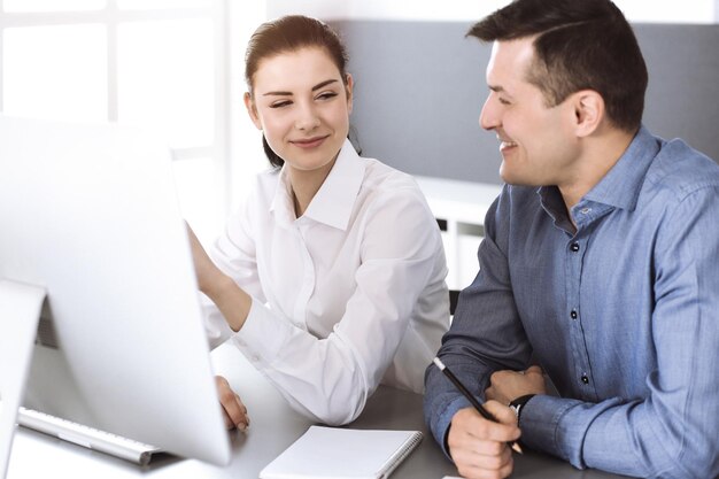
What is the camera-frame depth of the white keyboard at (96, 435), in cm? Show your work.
Edge pixels: (17, 414), (151, 457)
Actual size parallel to the image plane ≈ 22.8 cm
Apparent size = sqrt((151 - 17)^2 + (457 - 414)^2) = 141 px
Focal length ≈ 1070 px
Distance = focal length * actual size / apparent size = 1070 * 22.8 / 141 = 173.0 cm
